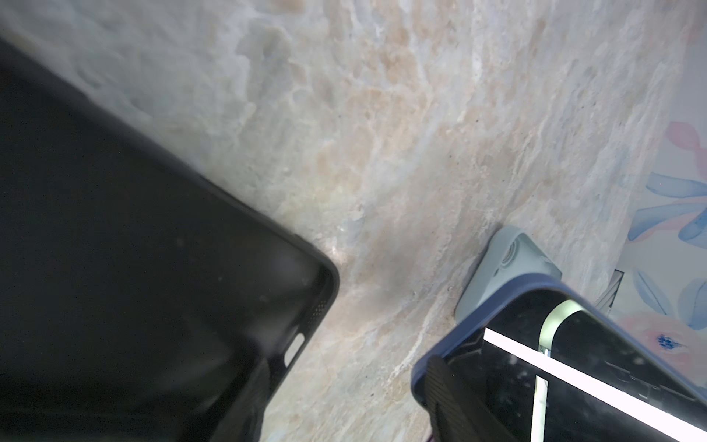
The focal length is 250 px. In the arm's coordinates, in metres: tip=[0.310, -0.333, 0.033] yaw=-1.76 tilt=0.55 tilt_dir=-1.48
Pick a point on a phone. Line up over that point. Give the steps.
Phone: pixel (536, 372)
Where the gripper would land: (320, 333)
Gap right in the image ~ 0.050 m
Gap up in the image ~ 0.010 m, ignoring height (the point only appears below the landing spot because of the viewpoint)
Image right, in the arm's axes = (cos(yaw), sin(yaw)) = (cos(-1.76), sin(-1.76)) = (-0.188, -0.982)
Image up, in the arm's axes = (-sin(yaw), cos(yaw)) = (0.982, -0.188)
Move = gap right * image right + gap up * image up = 0.050 * (-0.188, -0.982) + 0.010 * (0.982, -0.188) = (0.000, -0.051) m
New position = tip + move = (0.310, -0.333) + (0.000, -0.051) = (0.310, -0.384) m
Length of the move = sqrt(0.000**2 + (-0.051)**2) = 0.051 m
Lined up to begin with (within 0.02 m)? 0.051 >= 0.02, so no
